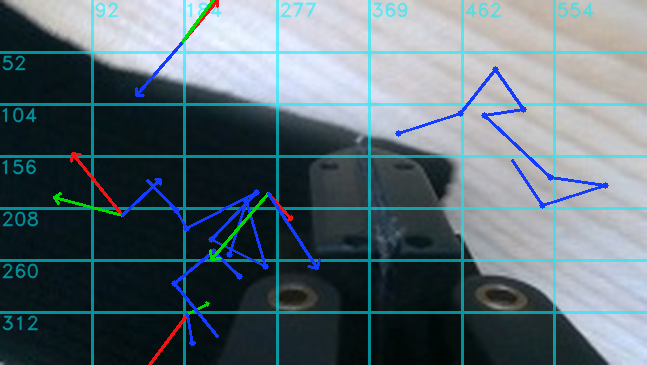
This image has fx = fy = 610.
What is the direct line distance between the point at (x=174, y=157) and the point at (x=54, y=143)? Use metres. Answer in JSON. {"estimate_m": 0.030}
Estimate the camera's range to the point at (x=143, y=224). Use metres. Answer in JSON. {"estimate_m": 0.118}
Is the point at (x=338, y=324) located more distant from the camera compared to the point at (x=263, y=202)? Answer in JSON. {"estimate": false}
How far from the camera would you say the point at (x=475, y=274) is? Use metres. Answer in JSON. {"estimate_m": 0.078}
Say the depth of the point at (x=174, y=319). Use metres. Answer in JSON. {"estimate_m": 0.105}
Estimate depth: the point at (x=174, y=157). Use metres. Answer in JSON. {"estimate_m": 0.129}
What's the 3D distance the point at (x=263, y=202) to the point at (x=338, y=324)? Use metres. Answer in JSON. {"estimate_m": 0.055}
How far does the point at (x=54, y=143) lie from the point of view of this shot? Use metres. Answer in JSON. {"estimate_m": 0.135}
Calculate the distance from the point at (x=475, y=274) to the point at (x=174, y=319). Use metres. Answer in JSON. {"estimate_m": 0.054}
